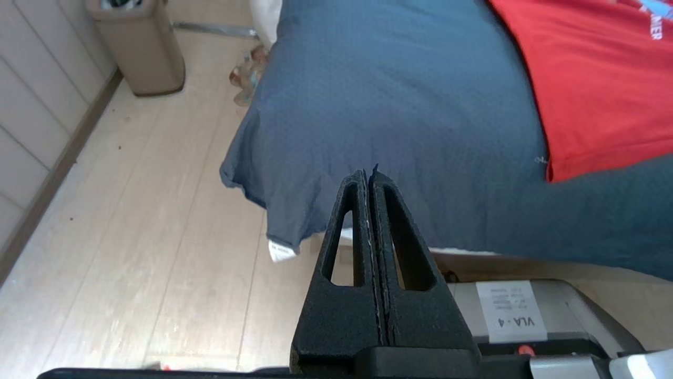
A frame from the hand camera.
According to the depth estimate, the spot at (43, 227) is nine hundred two millimetres from the camera.
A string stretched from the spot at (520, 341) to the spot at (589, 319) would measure one hundred thirty-five millimetres.
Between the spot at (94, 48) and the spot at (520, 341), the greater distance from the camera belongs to the spot at (94, 48).
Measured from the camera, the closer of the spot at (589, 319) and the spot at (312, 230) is the spot at (312, 230).
